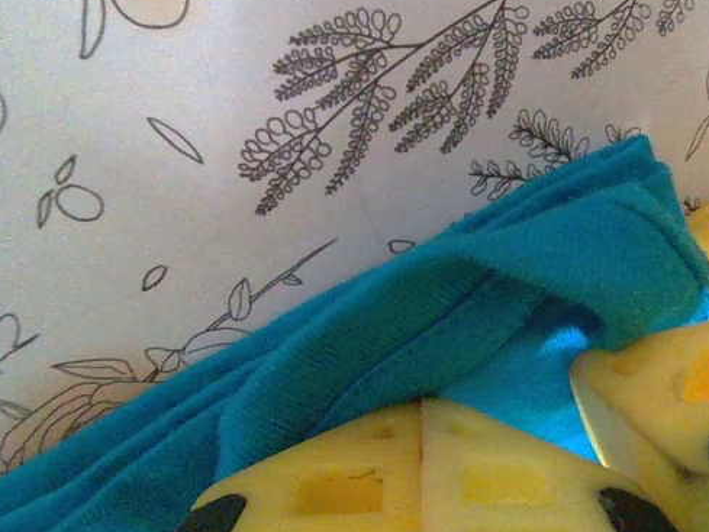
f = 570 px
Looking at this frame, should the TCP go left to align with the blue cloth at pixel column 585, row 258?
Nope
